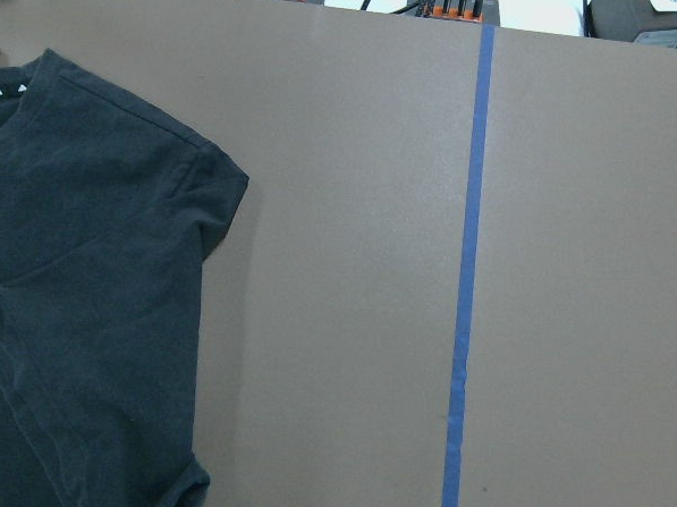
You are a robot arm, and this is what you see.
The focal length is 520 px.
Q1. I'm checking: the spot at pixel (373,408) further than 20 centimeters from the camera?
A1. yep

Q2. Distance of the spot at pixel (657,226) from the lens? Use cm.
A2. approximately 37.2 centimeters

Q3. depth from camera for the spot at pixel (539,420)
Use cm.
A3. approximately 33.3 centimeters

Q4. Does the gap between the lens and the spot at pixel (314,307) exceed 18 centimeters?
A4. yep

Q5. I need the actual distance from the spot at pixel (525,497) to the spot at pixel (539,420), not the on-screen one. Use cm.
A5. approximately 4.7 centimeters

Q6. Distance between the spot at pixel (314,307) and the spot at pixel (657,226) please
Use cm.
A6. approximately 25.1 centimeters

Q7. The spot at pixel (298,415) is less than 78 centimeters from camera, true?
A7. yep

